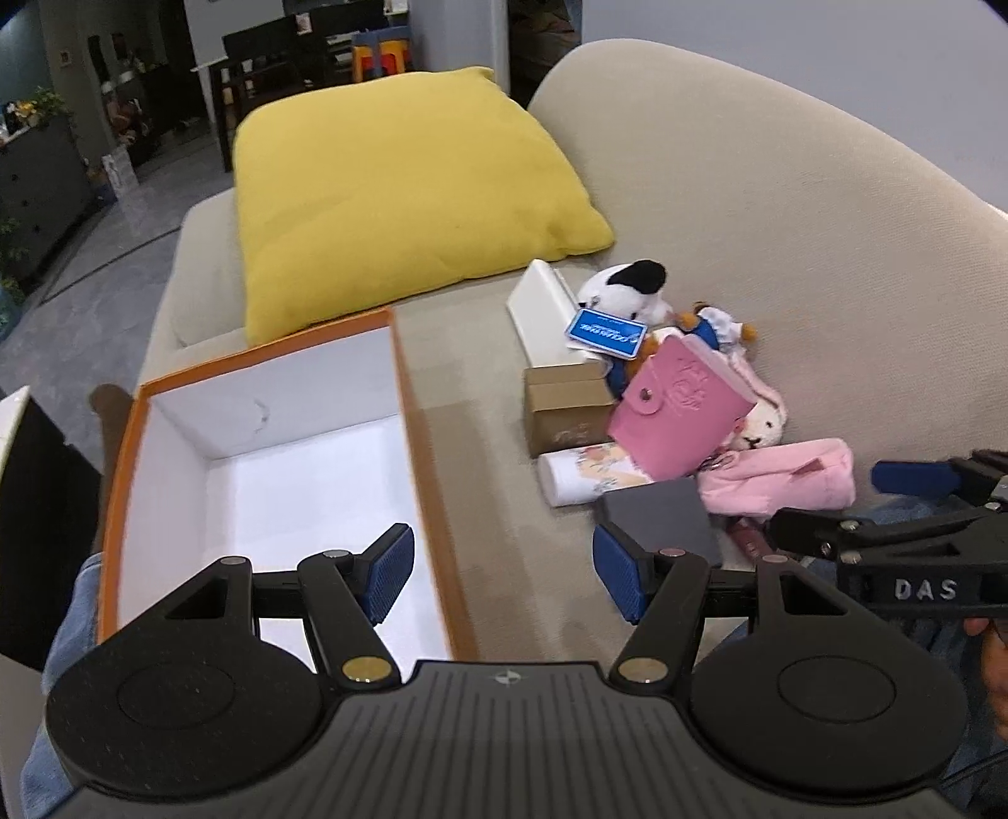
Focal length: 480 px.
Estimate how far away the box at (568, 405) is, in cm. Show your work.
Real span ~ 6.0 cm
Edges: (563, 364), (573, 446)
Span in pixels = sqrt((573 - 563)**2 + (446 - 364)**2) = 83 px
Distance = focal length * real span / span in pixels = 480 * 6.0 / 83 = 34.7 cm
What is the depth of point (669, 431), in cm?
31.8
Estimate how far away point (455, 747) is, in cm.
4.5
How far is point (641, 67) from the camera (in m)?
0.503
